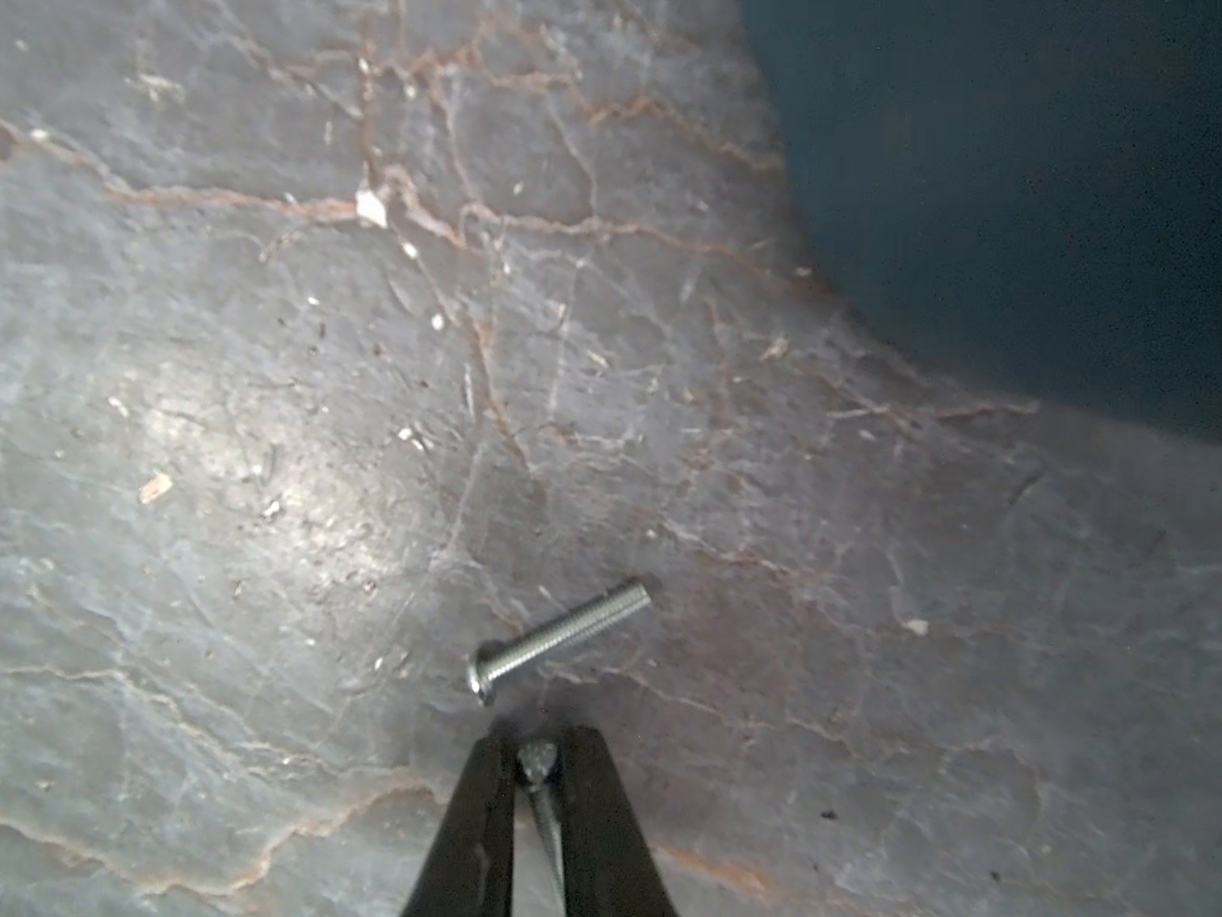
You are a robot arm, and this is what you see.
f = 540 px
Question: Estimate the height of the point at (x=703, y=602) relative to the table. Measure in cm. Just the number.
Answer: 0.0

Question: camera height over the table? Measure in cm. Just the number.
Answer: 8.8

